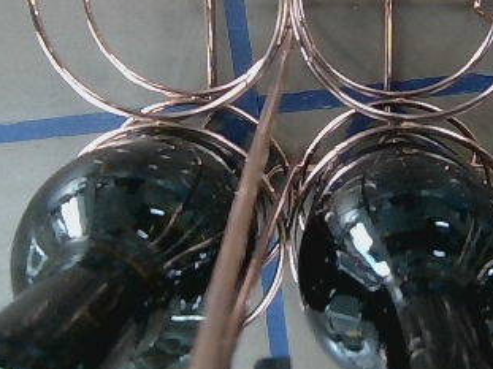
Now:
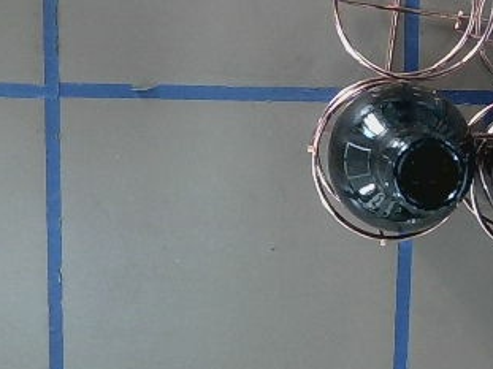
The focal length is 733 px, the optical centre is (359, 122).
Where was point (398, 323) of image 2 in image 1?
out of view
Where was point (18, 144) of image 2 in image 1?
out of view
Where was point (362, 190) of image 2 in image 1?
hidden
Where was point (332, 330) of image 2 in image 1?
out of view
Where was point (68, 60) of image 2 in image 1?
out of view
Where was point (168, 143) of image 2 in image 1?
out of view
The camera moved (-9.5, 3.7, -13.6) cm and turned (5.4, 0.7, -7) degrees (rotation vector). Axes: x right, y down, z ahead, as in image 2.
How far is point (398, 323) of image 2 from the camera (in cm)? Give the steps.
In image 1: out of view, so can't triangulate
Depth ≈ 52.0 cm
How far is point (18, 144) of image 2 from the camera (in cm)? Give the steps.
In image 1: out of view, so can't triangulate
Depth ≈ 50.0 cm
